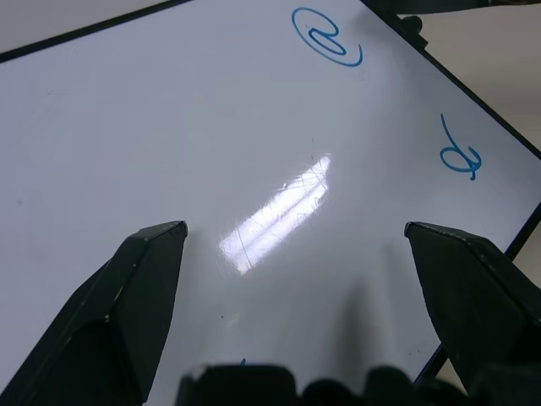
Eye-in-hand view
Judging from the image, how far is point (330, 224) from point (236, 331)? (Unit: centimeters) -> 5.3 cm.
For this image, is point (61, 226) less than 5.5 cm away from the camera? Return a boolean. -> False
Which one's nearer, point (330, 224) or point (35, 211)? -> Point (35, 211).
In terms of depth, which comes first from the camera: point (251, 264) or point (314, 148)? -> Point (251, 264).
